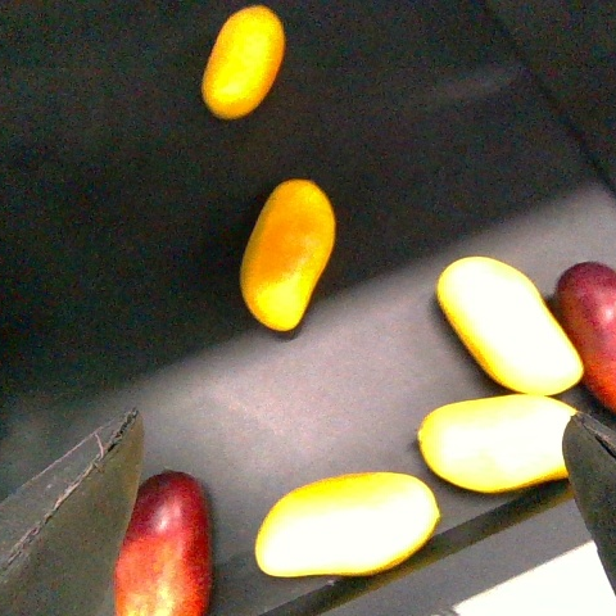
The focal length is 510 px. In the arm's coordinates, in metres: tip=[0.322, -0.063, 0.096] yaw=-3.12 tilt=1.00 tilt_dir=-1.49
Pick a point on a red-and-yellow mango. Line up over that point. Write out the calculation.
Red-and-yellow mango: pixel (172, 553)
Spot straight below the gripper: (354, 522)
Gap right in the picture: about -0.101 m
Gap up in the picture: about -0.017 m
Picture right, in the arm's axes = (cos(yaw), sin(yaw)) = (cos(-3.12), sin(-3.12)) = (-1.000, -0.022)
Picture up, in the arm's axes = (-sin(yaw), cos(yaw)) = (0.022, -1.000)
Move = gap right * picture right + gap up * picture up = -0.101 * (-1.000, -0.022) + (-0.017) * (0.022, -1.000) = (0.101, 0.019) m
Goal = tip + move = (0.322, -0.063) + (0.101, 0.019) = (0.423, -0.044) m
Distance to move = sqrt(0.101^2 + 0.019^2) = 0.103 m
Lined up before moving (within 0.02 m)? 0.103 >= 0.02, so no
